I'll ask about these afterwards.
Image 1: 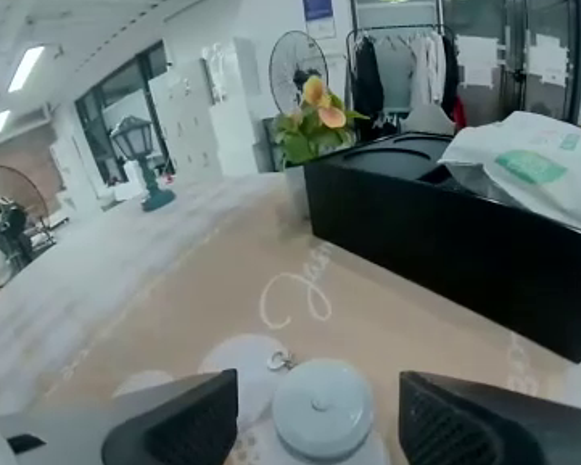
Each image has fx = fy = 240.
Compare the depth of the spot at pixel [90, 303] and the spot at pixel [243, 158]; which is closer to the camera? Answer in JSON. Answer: {"result": "spot at pixel [90, 303]"}
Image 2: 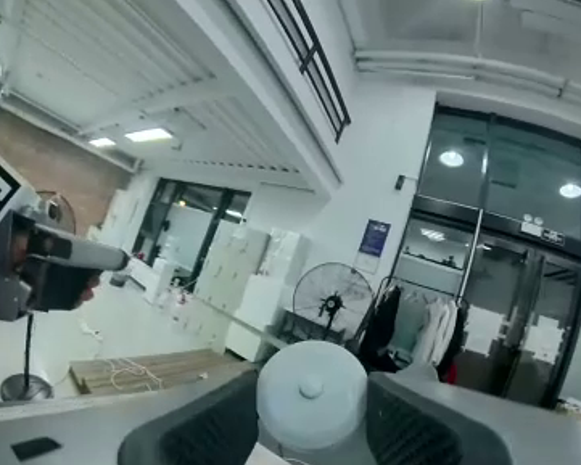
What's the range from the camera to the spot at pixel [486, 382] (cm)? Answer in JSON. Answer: {"result_cm": 219.1}
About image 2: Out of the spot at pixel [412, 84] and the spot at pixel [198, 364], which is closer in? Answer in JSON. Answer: {"result": "spot at pixel [198, 364]"}
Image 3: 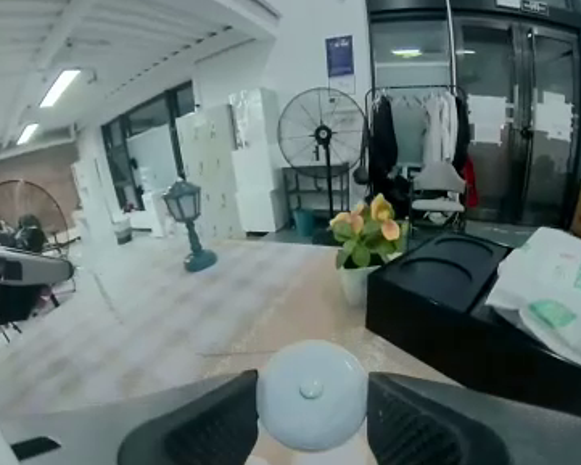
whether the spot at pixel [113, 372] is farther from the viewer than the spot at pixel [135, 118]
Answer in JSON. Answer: {"result": false}
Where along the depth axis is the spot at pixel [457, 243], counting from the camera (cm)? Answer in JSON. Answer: {"result_cm": 30.9}
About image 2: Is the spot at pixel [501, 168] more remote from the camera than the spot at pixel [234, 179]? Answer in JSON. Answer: {"result": false}
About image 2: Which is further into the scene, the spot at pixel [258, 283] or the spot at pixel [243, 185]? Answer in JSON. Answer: {"result": "spot at pixel [243, 185]"}
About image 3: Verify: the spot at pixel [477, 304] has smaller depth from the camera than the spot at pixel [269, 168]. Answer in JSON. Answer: {"result": true}
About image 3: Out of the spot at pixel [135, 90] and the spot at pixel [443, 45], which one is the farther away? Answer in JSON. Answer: {"result": "spot at pixel [135, 90]"}
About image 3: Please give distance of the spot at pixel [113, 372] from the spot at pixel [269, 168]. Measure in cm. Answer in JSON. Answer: {"result_cm": 272.9}
